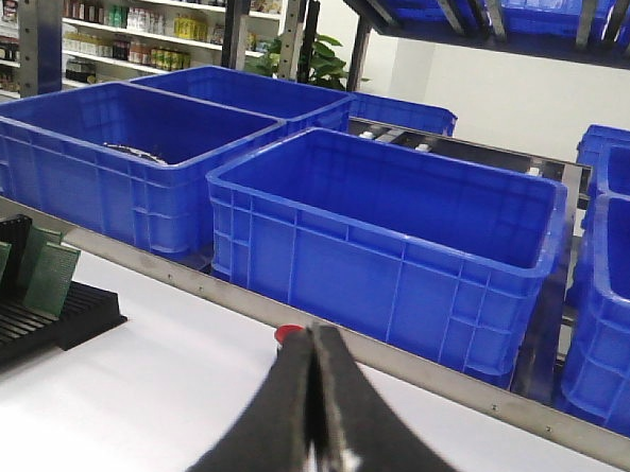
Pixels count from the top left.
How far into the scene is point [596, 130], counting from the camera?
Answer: Its depth is about 168.7 cm.
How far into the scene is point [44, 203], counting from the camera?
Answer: Its depth is about 85.1 cm.
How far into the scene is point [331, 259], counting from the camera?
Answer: Its depth is about 63.2 cm.
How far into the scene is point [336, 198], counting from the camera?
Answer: Its depth is about 94.0 cm.
